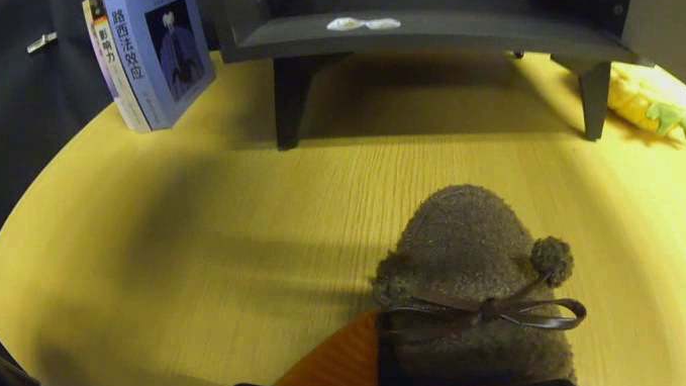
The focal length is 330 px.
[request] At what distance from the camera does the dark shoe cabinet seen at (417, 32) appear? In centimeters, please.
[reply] 21.1 centimeters
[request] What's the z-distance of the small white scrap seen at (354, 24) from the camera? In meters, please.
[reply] 0.238 meters
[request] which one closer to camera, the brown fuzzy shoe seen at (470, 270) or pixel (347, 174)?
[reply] the brown fuzzy shoe seen at (470, 270)
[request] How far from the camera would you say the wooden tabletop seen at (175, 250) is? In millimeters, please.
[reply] 256 millimeters
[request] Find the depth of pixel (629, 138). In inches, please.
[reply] 10.7 inches
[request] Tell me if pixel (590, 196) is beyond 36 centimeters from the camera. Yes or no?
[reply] no
